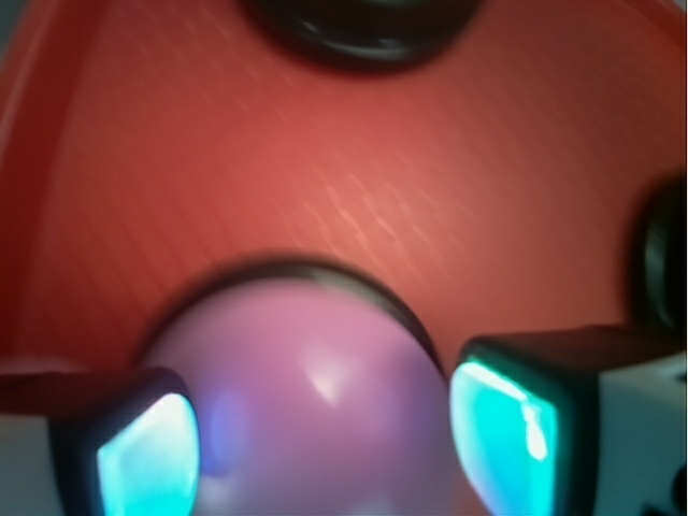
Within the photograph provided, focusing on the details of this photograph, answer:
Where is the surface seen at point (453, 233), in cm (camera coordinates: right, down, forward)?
(4.1, -0.9, 11.4)

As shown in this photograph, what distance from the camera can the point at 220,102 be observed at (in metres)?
0.106

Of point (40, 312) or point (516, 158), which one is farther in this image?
point (516, 158)

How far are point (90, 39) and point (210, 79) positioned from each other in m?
0.040

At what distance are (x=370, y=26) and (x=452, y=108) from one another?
38mm

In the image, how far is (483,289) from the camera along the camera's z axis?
0.114m

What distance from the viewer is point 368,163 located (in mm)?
111

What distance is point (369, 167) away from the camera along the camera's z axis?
0.365 ft

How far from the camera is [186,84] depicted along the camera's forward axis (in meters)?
0.104

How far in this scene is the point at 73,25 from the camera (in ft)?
0.315

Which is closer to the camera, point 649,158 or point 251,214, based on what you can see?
point 251,214

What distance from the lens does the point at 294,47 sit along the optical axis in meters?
0.110

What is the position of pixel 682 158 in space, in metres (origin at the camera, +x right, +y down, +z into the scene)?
(0.152, -0.045, 0.133)

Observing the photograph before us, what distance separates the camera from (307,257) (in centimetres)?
10.6

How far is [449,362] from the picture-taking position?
0.111 meters

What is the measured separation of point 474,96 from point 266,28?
0.240 feet

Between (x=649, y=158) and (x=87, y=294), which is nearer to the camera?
(x=87, y=294)

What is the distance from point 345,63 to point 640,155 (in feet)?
0.402

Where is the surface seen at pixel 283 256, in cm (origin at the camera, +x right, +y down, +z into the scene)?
(-1.3, -0.2, 10.5)

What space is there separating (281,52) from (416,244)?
2.93 inches
